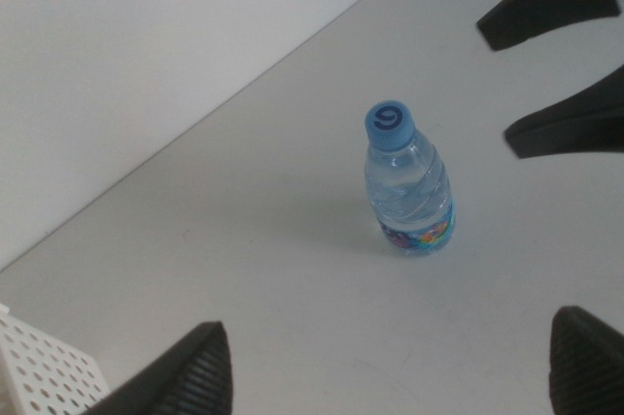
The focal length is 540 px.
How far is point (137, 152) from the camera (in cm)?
60.7
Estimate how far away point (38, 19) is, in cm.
45.5
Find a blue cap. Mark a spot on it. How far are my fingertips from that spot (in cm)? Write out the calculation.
Where the fingertips would meet: pixel (394, 355), depth ≈ 11.9 cm
Blue cap: pixel (389, 121), depth ≈ 34.8 cm
Forward = object depth - fingertip depth = 34.8 - 11.9 = 22.9 cm
Right of the fingertips ≈ 0.4 cm
Down from the fingertips ≈ -9.1 cm
Straight-line distance = sqrt(forward^2 + right^2 + down^2) = sqrt(22.9^2 + 0.4^2 + (-9.1)^2) = 24.6 cm
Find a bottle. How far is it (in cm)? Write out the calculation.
Pixel: (405, 168)
Edges: (367, 185), (444, 169)
Apparent span = sqrt((444 - 367)^2 + (185 - 169)^2) = 79 px
Physical span ≈ 5.9 cm
Depth = focal length * physical span / apparent span = 540 * 5.9 / 79 = 40.3 cm
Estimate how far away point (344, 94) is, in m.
0.603
